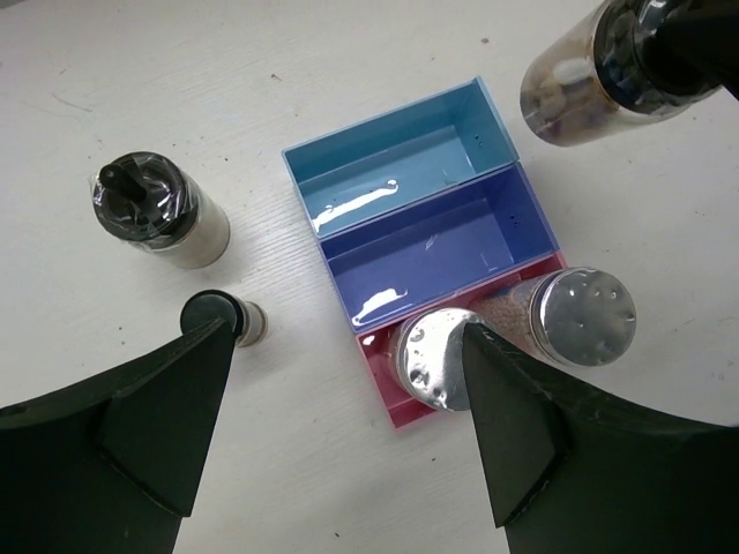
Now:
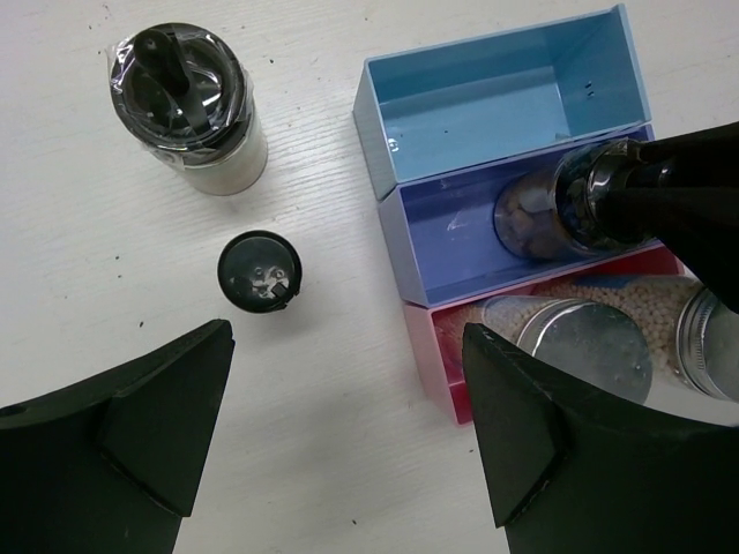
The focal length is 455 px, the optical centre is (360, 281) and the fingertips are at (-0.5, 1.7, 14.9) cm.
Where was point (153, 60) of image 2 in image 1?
[113, 184]
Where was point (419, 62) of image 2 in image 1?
[329, 145]
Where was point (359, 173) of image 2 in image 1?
[305, 235]
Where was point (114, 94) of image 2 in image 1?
[96, 207]
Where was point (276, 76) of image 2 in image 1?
[231, 170]
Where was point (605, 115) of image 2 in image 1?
[492, 158]
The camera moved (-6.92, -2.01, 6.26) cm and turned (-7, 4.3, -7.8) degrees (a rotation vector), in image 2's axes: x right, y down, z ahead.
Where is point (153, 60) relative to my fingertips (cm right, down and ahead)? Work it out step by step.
In image 1: (113, 184)
Lens distortion: small
Without the rotation = (113, 184) rotated by (7, -4.3, 7.8) degrees = (77, 80)
Disparity in x = 77 - 153 = -76 px
Pixels from centre = 77 - 360 = -283 px
Depth = (focal length * move right - pixels from centre * move ahead) / disparity = (455 * (-6.92) - (-283) * 6.26) / (-76) = (-3148.6 - (-1771.58)) / (-76) = -1377.02 / (-76) = 18.1 cm
Right of the camera = (x - centre x) * depth / focal length = (153 - 360) * 18.1 / 455 = -8.2 cm
Down from the camera = (y - centre y) * depth / focal length = (60 - 281) * 18.1 / 455 = -8.8 cm
From the fingertips = (right, down, depth) - fingertips = (-8.2, -8.8, 18.1) - (-0.5, 1.7, 14.9) = (-7.7, -10.5, 3.2) cm
Between the fingers? no
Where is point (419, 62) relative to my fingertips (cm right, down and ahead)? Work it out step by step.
In image 1: (329, 145)
Lens distortion: small
Without the rotation = (329, 145) rotated by (7, -4.3, 7.8) degrees = (316, 75)
Disparity in x = 316 - 419 = -103 px
Pixels from centre = 316 - 360 = -44 px
Depth = (focal length * move right - pixels from centre * move ahead) / disparity = (455 * (-6.92) - (-44) * 6.26) / (-103) = (-3148.6 - (-275.44)) / (-103) = -2873.16 / (-103) = 27.9 cm
Right of the camera = (x - centre x) * depth / focal length = (419 - 360) * 27.9 / 455 = 3.6 cm
Down from the camera = (y - centre y) * depth / focal length = (62 - 281) * 27.9 / 455 = -13.4 cm
From the fingertips = (right, down, depth) - fingertips = (3.6, -13.4, 27.9) - (-0.5, 1.7, 14.9) = (4.1, -15.1, 13.0) cm
Between the fingers? no
